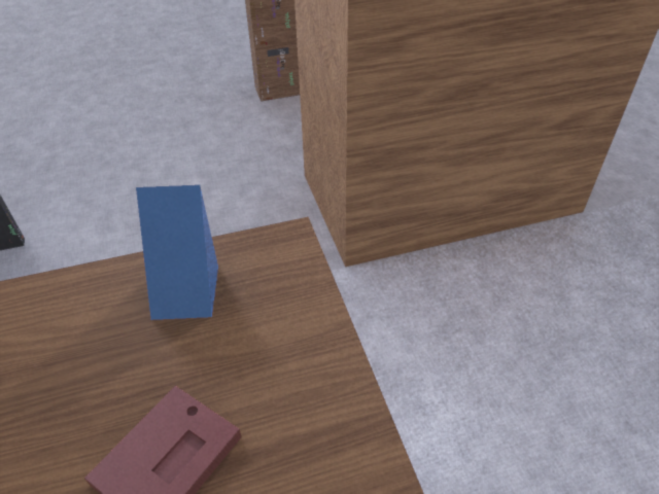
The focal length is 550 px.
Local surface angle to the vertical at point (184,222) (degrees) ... 32°
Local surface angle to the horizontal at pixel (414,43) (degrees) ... 90°
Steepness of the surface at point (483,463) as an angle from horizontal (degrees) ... 0°
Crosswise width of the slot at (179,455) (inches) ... 0.8 in
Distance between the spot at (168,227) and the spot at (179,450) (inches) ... 7.8 in
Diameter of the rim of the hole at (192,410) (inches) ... 0.4 in
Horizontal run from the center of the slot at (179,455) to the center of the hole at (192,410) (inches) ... 1.5 in
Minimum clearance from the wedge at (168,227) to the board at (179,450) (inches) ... 3.2 in
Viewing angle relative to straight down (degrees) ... 45°
